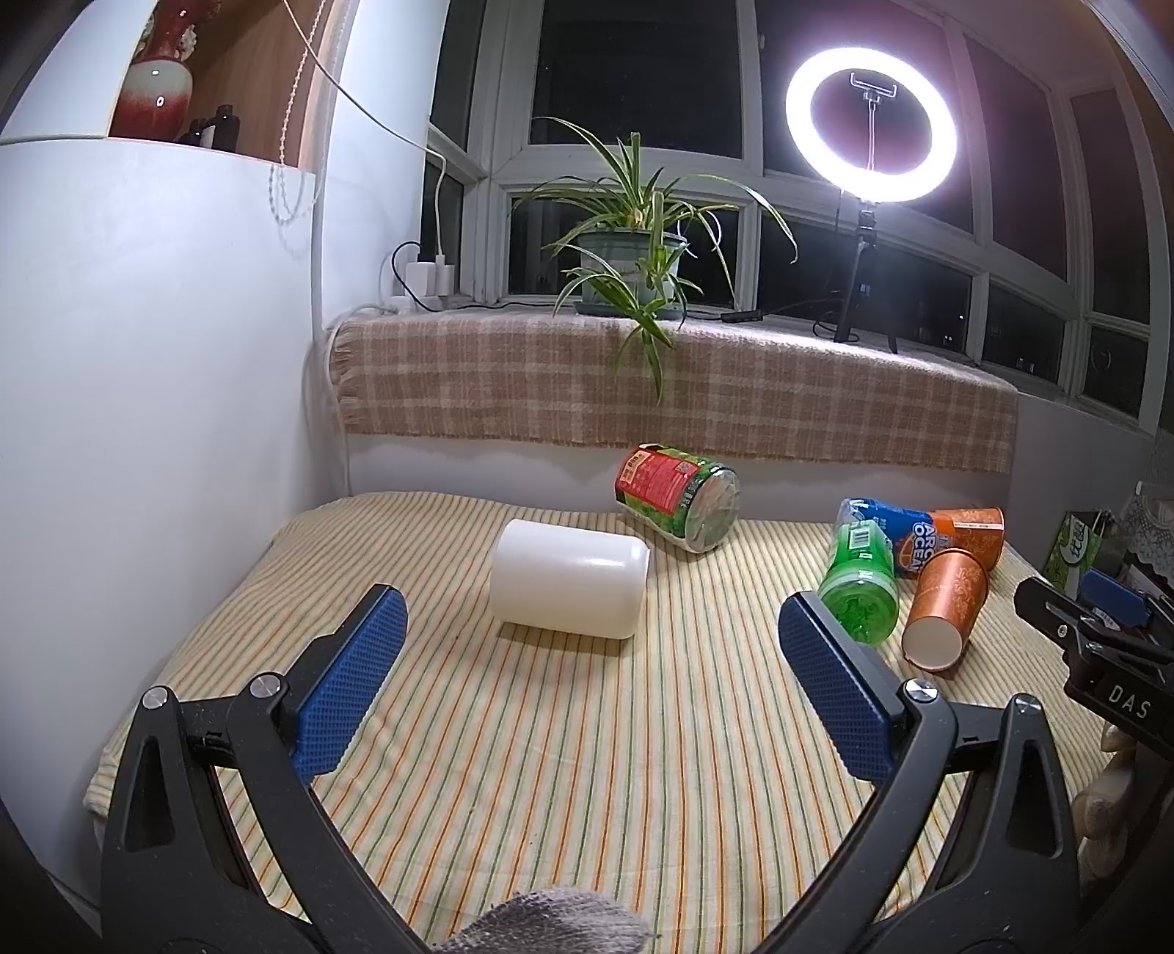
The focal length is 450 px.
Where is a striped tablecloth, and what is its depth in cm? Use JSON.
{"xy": [587, 734], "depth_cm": 21.8}
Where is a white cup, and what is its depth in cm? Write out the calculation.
Position in the image: (569, 579)
Edge pixels: (491, 568), (645, 591)
Size in pixels = sqrt((645 - 491)^2 + (591 - 568)^2) = 156 px
Real size ≈ 9.7 cm
Distance from the camera = focal length * real size / size in pixels = 450 * 9.7 / 156 = 28.0 cm
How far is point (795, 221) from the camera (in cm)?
103.2
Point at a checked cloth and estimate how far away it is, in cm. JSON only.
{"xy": [697, 398], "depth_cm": 46.3}
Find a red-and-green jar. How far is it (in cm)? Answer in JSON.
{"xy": [678, 500], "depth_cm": 37.2}
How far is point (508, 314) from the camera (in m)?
0.478
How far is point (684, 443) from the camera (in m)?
0.483
